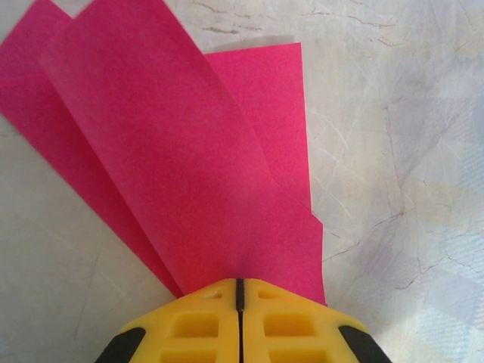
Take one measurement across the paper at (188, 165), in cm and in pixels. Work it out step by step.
Physical size ≈ 4.3 cm
Edge pixels: (117, 233), (242, 114)
Apparent size = √((242 − 117)² + (233 − 114)²) = 173 px
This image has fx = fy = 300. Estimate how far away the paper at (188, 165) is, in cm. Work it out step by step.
Distance = focal length × physical size ÷ apparent size = 300 × 4.3 ÷ 173 = 7.5 cm
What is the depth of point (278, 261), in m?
0.100
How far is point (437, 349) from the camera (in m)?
0.232
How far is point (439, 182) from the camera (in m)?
0.166
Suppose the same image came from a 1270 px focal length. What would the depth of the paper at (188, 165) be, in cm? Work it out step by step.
Distance = focal length × physical size ÷ apparent size = 1270 × 4.3 ÷ 173 = 31.6 cm
